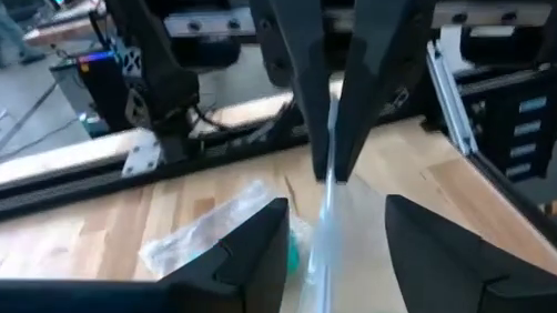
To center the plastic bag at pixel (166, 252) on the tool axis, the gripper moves 16.5cm left and 19.1cm down.
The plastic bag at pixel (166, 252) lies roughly 34.9cm from the fingertips.
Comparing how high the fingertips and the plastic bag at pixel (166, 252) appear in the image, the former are higher.
